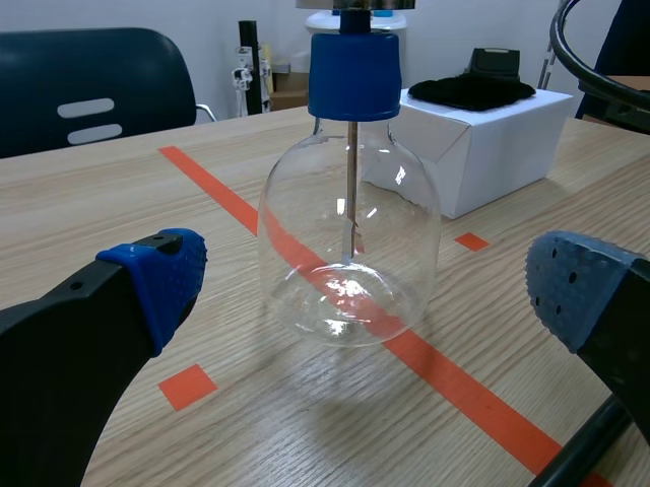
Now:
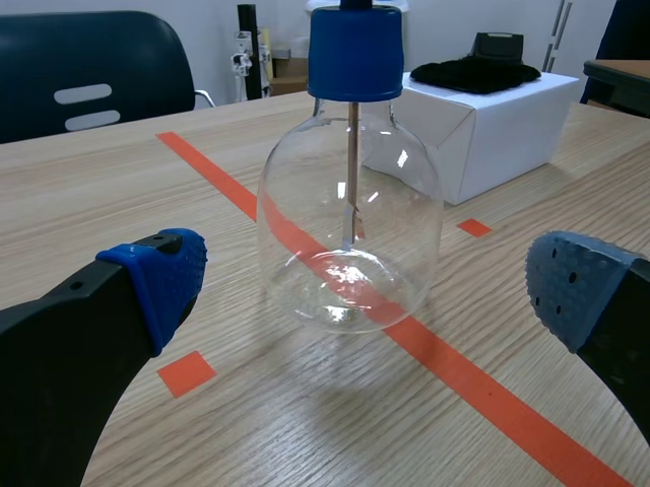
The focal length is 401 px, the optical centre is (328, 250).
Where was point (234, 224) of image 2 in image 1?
[234, 238]
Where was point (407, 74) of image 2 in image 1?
[405, 91]
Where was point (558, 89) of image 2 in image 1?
[552, 106]
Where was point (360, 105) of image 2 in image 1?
[359, 124]
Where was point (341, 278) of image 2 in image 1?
[341, 292]
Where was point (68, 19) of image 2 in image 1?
[73, 36]
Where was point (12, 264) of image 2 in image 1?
[15, 277]
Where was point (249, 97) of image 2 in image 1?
[249, 111]
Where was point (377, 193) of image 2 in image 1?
[376, 208]
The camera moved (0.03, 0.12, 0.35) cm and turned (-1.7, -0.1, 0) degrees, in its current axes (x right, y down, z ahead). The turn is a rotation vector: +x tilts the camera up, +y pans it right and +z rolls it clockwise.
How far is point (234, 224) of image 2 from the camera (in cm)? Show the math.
In image 1: (234, 238)
Lens distortion: small
Without the rotation = (234, 238) rotated by (1.7, 0.1, 0) degrees = (235, 226)
Shift in y = 226 - 224 = 2 px, too small to triangulate
Depth ~ 28.4 cm
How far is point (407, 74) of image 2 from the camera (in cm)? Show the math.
In image 1: (405, 91)
Lens distortion: small
Without the rotation = (405, 91) rotated by (1.7, 0.1, 0) degrees = (407, 77)
Shift in y = 77 - 74 = 3 px, too small to triangulate
Depth ~ 33.2 cm
